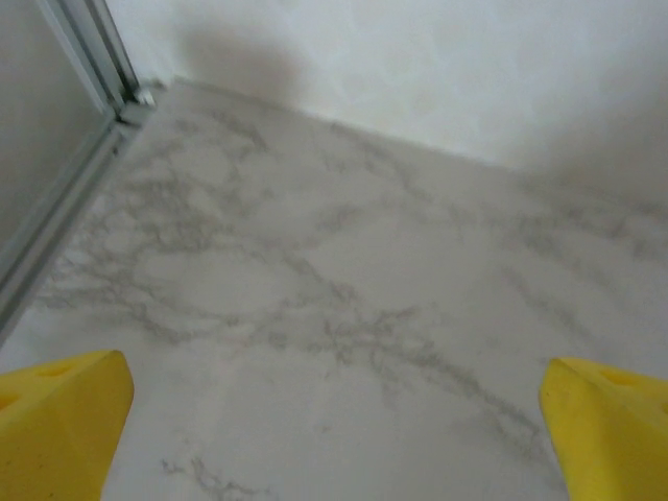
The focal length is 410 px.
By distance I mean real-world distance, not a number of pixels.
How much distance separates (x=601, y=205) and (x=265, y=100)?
1.152 feet

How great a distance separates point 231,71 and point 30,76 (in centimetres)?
16.7

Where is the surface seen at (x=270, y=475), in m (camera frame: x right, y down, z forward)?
(-0.042, 0.153, 0.273)

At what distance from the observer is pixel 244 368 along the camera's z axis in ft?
0.989

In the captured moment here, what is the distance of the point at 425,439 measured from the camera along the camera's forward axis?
0.292 meters

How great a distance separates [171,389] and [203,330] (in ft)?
0.153

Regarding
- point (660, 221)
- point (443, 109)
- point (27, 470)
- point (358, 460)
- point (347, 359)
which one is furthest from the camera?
point (660, 221)

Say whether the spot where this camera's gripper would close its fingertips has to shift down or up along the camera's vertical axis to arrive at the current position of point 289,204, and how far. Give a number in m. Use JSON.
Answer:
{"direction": "up", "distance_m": 0.070}

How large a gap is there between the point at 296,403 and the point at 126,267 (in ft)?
0.568

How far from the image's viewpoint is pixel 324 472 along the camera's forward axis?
0.907ft

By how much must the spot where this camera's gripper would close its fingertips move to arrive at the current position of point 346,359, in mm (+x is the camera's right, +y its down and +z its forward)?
(9, 55, 216)

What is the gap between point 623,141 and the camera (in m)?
0.343

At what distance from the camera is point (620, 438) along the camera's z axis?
0.070m

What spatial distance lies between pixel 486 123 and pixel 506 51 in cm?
7.4

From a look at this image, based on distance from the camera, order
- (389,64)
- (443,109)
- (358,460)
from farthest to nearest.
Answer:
(443,109) → (389,64) → (358,460)

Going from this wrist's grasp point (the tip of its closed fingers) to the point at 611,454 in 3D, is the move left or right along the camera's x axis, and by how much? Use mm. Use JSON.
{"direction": "right", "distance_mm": 49}

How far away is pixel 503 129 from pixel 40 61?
1.340 feet

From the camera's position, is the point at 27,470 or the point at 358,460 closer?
the point at 27,470

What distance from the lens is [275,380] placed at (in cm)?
30.0

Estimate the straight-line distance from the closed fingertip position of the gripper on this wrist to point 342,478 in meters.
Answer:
0.221

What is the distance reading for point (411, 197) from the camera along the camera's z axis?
38.2 cm

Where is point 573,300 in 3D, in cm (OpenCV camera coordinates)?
(20.9, 4.4, 35.1)

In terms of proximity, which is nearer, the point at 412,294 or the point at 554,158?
the point at 412,294

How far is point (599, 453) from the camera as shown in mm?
76

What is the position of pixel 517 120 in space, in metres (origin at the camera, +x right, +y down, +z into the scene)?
(0.161, -0.112, 0.354)

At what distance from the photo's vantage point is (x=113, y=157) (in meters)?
0.384
